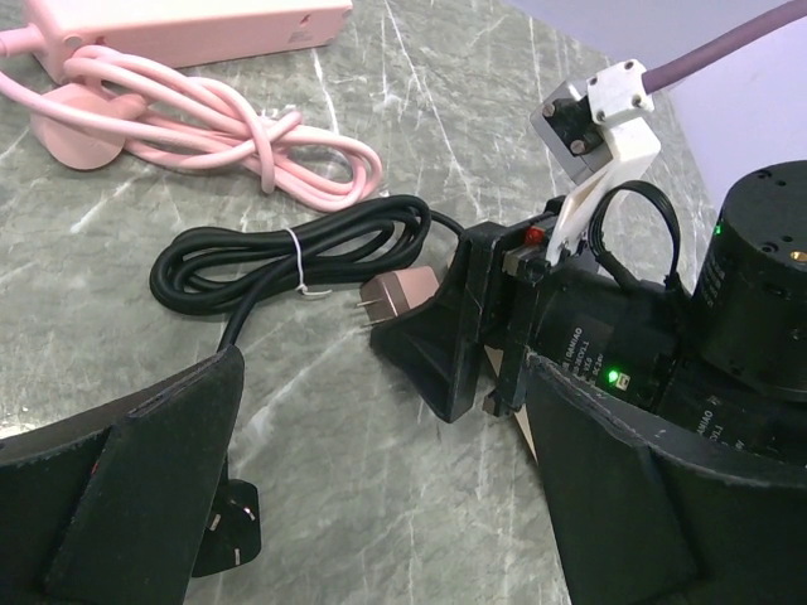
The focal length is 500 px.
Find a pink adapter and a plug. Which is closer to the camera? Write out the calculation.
Pink adapter: pixel (93, 44), depth ~ 23.5 cm
Plug: pixel (394, 293), depth ~ 29.8 cm
Compare the depths: 23.5 < 29.8
Answer: pink adapter
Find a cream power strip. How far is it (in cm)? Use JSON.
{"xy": [172, 32], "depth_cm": 26.1}
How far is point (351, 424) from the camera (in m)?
0.28
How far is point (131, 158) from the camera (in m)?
0.26
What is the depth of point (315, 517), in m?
0.25
